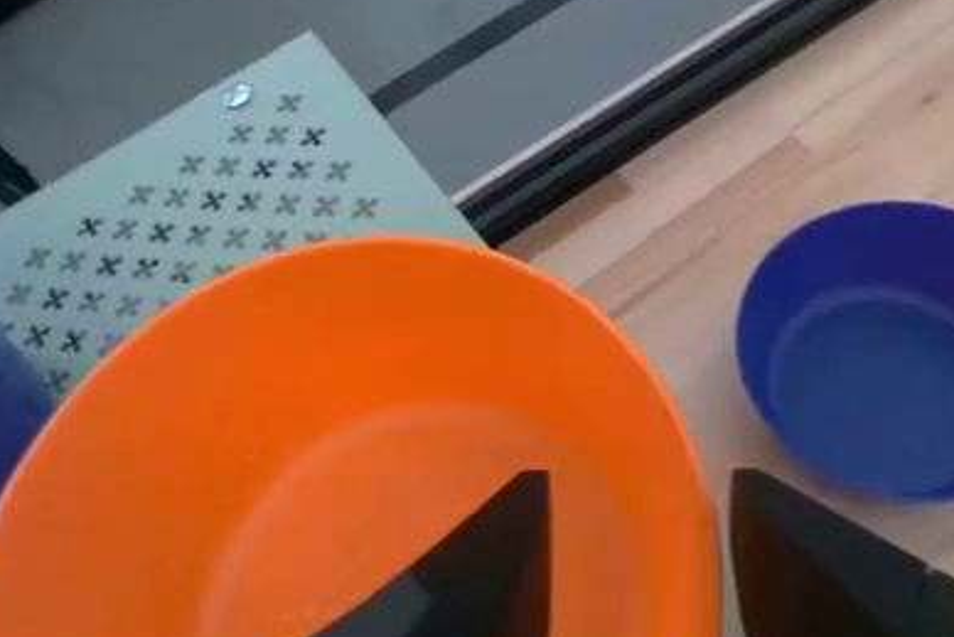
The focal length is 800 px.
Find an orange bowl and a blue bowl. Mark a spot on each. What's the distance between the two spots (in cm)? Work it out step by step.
Orange bowl: at (308, 419), depth: about 16.5 cm
Blue bowl: at (908, 325), depth: about 33.6 cm
Offset in the image plane: about 19.9 cm
Depth offset = 33.6 - 16.5 = 17.1 cm
Total distance = sqrt(offset in the image plane^2 + depth offset^2) = sqrt(19.9^2 + 17.1^2) = 26.2 cm
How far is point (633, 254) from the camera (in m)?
0.373
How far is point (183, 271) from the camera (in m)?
0.212
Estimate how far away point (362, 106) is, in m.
0.225
